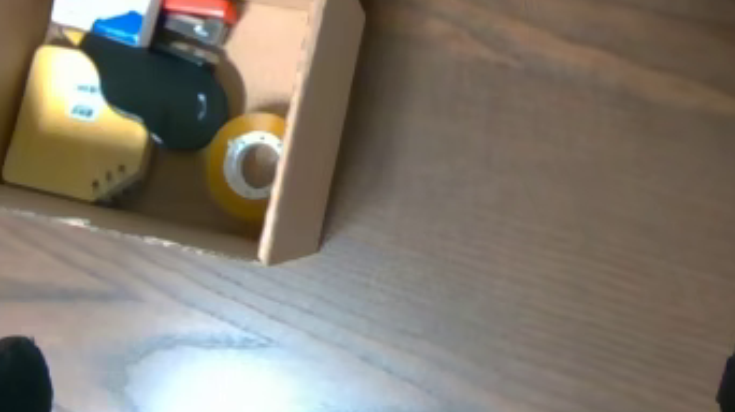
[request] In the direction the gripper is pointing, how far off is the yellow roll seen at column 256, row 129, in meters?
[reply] about 0.264 meters
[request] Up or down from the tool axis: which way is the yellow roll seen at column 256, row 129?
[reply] down
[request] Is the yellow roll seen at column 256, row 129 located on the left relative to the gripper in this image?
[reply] yes
